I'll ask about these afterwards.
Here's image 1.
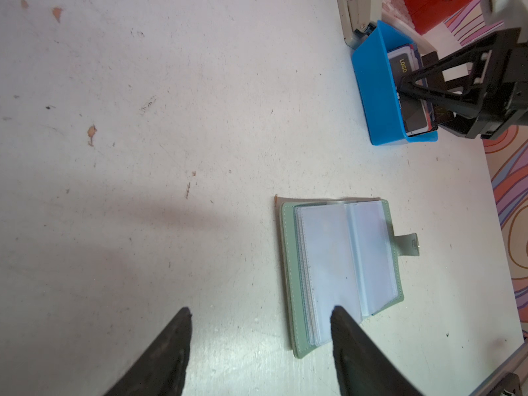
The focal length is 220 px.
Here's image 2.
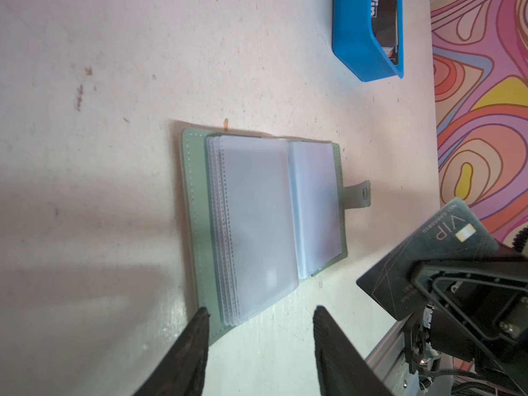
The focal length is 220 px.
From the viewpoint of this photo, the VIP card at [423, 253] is 0.157 meters away.
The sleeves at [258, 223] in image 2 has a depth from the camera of 0.134 meters.
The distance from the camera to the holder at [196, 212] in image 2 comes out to 0.112 meters.
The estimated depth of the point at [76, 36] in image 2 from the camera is 0.086 meters.
